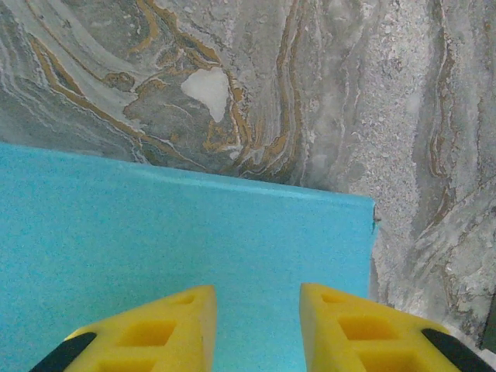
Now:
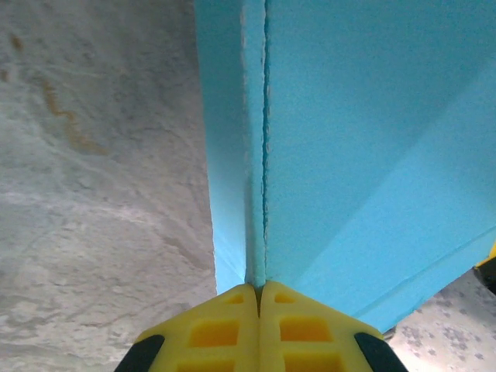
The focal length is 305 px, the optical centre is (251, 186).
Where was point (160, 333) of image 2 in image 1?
on the gripper
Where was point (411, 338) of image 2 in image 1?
out of view
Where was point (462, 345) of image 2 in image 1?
out of view
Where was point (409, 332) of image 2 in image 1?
out of view
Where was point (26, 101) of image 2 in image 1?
out of view
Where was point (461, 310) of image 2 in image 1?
out of view
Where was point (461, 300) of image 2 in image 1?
out of view
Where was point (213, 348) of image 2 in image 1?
on the gripper
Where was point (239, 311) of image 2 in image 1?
on the gripper
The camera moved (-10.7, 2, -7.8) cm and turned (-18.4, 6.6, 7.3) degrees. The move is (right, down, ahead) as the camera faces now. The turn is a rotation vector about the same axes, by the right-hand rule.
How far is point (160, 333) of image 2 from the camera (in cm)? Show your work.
In image 1: it moves with the camera, so can't triangulate
Estimated depth ~ 6.4 cm
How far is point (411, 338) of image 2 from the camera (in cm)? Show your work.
In image 1: out of view, so can't triangulate
Estimated depth ~ 70.3 cm
